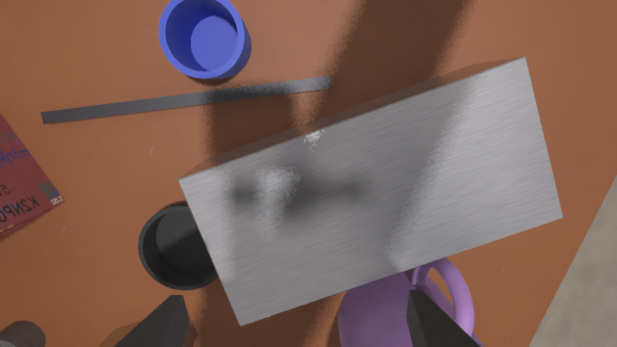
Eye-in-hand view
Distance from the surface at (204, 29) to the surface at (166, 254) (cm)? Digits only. 16.1
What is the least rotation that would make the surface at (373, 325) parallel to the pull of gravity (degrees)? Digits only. 1
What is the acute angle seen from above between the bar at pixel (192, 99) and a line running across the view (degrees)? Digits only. 7
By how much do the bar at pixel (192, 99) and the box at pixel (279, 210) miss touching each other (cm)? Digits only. 1.7
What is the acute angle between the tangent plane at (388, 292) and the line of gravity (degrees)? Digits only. 1
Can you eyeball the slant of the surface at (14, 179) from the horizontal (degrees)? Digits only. 90
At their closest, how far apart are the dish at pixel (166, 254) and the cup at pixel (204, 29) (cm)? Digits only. 8.4
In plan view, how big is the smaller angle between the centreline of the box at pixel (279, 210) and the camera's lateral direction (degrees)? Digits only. 19
